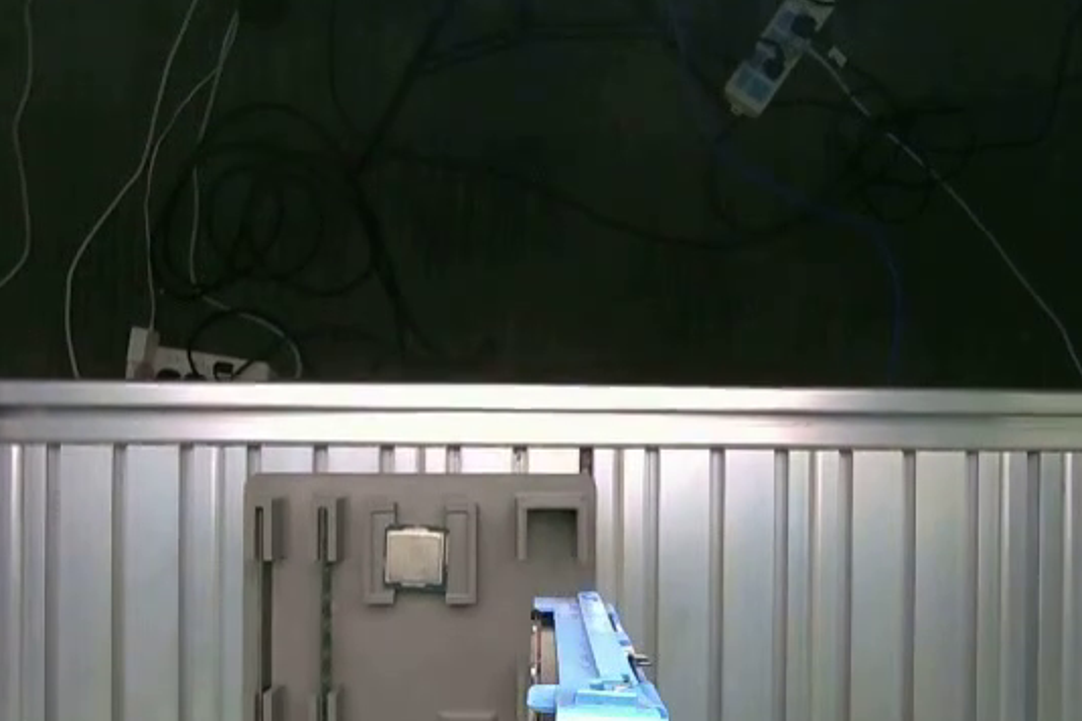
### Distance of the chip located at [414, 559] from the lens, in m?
0.459

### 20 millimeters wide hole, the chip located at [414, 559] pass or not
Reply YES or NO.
NO.

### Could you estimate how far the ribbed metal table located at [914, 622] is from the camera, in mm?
488

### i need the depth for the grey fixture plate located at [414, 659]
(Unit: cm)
47.0

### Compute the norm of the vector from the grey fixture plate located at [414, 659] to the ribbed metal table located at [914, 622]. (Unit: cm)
30.4

